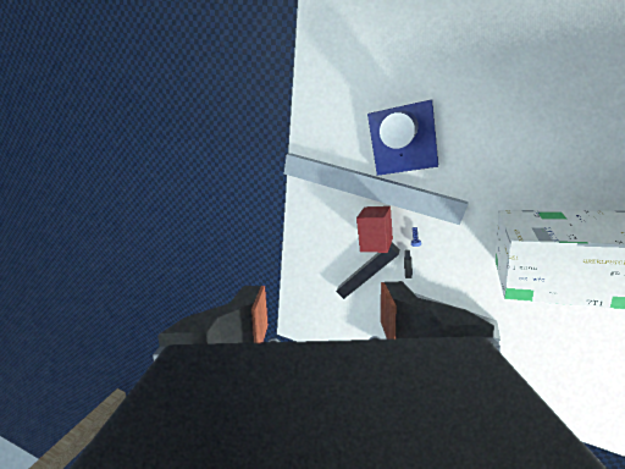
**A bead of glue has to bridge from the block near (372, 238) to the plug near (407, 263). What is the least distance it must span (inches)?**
1.0

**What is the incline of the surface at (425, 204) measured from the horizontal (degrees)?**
0

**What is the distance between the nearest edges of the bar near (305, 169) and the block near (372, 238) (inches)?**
0.2

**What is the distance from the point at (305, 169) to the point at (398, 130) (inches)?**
6.4

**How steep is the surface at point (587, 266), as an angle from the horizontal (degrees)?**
0

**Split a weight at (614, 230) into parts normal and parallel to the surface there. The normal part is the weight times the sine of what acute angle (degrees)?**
0

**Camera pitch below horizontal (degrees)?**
59

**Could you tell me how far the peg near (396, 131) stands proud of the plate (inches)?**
1.8

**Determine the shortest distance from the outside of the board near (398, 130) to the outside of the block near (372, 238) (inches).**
2.0

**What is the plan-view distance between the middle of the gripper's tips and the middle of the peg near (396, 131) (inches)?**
2.1

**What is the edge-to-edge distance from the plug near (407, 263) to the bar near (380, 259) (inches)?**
0.3

